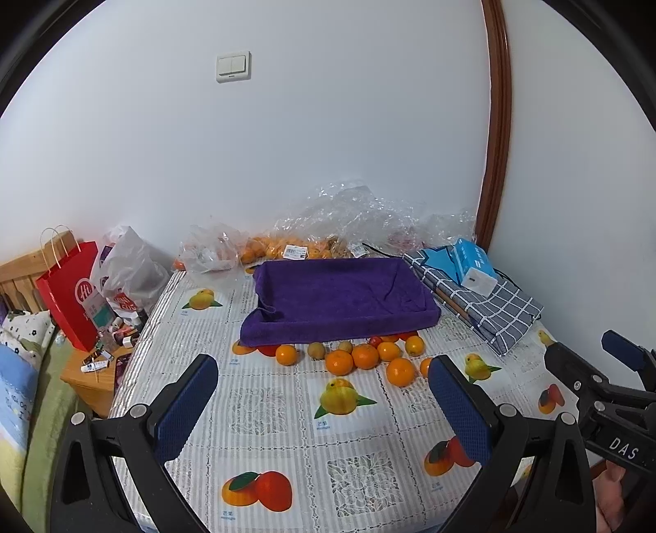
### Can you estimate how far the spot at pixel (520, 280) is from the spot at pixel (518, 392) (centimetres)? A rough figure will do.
roughly 49 centimetres

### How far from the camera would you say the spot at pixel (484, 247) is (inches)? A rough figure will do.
roughly 30 inches

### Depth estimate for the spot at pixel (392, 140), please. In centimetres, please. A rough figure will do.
roughly 60 centimetres

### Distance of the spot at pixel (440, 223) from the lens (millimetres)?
roughly 726 millimetres

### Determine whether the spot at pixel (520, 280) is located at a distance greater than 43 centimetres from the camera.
yes

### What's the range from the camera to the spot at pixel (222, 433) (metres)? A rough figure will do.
roughly 0.27 metres

